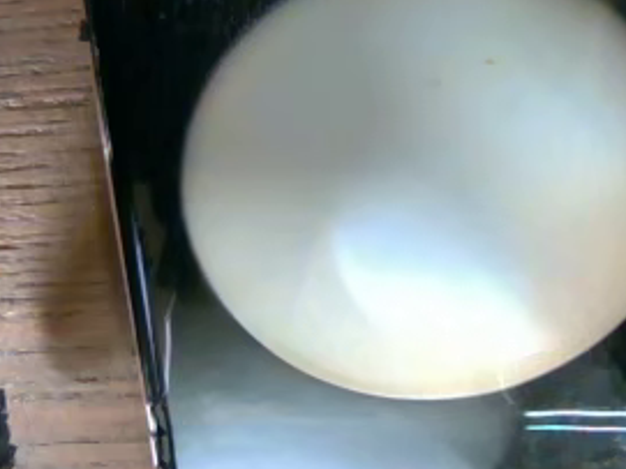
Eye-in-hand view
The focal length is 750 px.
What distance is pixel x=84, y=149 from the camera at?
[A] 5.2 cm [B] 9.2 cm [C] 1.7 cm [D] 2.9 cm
B
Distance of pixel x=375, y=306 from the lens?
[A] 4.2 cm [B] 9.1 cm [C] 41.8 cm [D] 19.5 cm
B
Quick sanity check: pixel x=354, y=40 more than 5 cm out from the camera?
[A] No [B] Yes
B
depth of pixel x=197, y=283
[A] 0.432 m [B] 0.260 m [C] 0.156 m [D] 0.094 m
D
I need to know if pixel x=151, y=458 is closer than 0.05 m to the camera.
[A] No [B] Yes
A
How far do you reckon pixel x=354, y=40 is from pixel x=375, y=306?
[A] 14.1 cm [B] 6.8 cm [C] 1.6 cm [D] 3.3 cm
D
